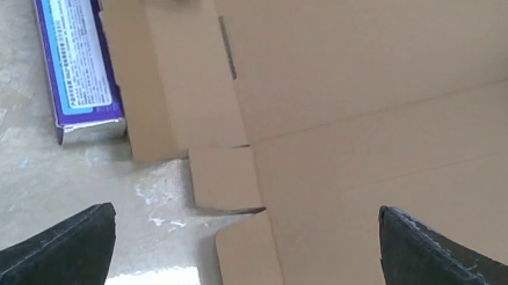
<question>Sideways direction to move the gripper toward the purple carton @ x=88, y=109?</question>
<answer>left</answer>
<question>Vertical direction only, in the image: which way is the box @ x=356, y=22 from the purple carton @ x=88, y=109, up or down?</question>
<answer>up</answer>
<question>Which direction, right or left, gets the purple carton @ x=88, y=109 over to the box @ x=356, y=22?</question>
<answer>right</answer>
